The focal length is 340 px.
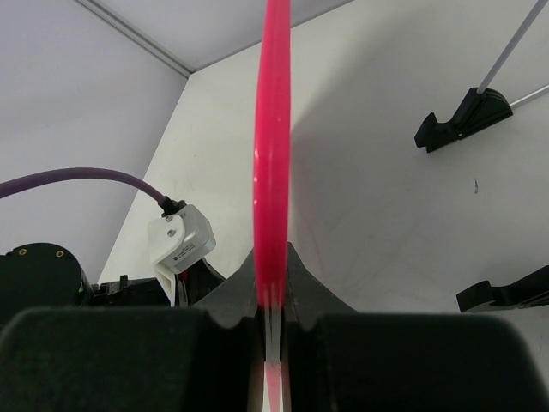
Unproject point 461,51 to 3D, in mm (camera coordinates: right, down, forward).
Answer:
(185, -158, 328)

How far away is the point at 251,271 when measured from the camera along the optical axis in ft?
0.34

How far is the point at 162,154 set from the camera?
85.0 centimetres

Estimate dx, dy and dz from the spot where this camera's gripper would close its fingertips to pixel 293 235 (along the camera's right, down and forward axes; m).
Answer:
(0.023, 0.012, 0.250)

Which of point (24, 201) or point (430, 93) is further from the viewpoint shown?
point (24, 201)

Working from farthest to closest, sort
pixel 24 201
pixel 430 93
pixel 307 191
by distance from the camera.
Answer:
1. pixel 24 201
2. pixel 307 191
3. pixel 430 93

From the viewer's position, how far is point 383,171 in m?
0.34

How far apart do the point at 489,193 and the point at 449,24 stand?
0.20m

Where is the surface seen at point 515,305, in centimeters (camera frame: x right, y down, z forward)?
(15.5, 6.1, 21.3)

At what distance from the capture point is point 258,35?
0.69 metres

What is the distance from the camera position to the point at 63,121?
80.3 cm

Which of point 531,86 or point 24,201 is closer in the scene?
point 531,86

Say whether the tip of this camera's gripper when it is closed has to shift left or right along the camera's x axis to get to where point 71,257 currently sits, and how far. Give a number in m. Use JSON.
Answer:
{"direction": "left", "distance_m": 0.138}

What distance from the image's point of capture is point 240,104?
0.64 meters

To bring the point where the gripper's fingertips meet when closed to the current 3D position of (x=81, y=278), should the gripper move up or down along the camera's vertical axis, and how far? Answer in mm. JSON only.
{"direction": "down", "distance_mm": 27}

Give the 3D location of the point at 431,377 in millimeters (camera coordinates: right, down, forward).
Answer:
(14, 15, 29)

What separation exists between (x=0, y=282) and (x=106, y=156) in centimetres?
74.2

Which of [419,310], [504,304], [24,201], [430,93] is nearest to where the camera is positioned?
[504,304]

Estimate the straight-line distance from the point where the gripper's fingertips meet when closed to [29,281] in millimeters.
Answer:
167

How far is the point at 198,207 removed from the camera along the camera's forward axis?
601mm

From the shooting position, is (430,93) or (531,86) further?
(430,93)

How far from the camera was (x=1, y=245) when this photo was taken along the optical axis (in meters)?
0.76

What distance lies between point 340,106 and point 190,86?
0.61 m

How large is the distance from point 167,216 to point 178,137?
1.962 feet

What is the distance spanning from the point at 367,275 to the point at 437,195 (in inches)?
3.74

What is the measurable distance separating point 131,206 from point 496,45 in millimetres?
831

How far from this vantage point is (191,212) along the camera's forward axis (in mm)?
260
